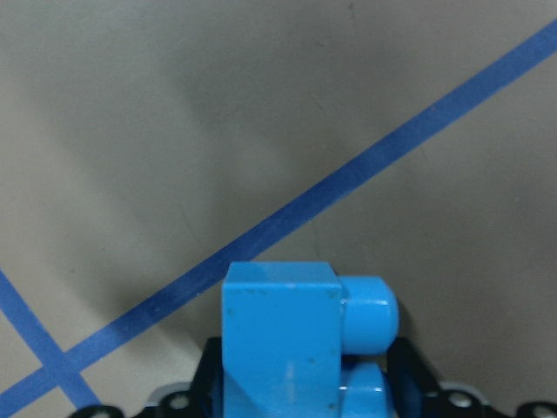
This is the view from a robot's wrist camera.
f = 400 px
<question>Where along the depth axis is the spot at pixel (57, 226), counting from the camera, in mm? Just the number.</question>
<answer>153</answer>
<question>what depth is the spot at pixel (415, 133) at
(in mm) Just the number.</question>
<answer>151</answer>
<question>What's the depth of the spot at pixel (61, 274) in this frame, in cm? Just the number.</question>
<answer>15.5</answer>
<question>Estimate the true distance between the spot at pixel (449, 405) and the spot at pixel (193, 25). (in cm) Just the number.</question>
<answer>14.7</answer>
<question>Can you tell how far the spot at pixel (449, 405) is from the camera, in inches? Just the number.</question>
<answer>4.3</answer>
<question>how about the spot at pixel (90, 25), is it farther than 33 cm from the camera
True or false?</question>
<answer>False.</answer>
